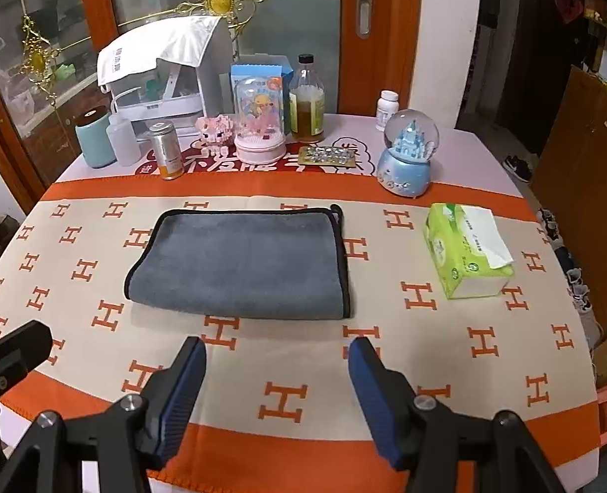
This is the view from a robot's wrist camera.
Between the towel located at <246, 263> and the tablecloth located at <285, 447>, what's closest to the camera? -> the tablecloth
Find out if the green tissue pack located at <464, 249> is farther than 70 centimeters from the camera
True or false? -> false
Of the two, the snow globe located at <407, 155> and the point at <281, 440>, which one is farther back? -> the snow globe located at <407, 155>
